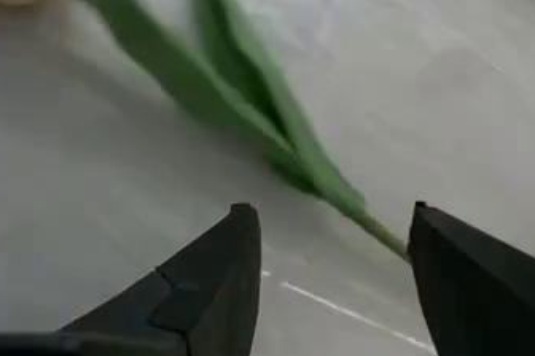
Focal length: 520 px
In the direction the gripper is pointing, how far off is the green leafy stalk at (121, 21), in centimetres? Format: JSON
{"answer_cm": 4}
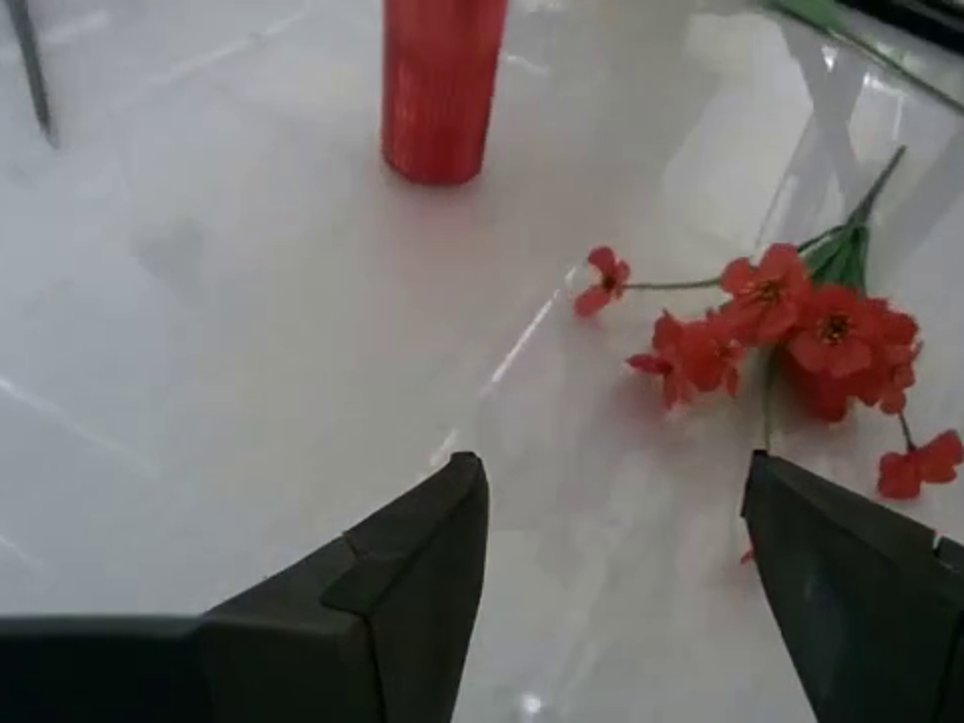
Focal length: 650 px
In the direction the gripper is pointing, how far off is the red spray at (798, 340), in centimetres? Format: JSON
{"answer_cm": 14}
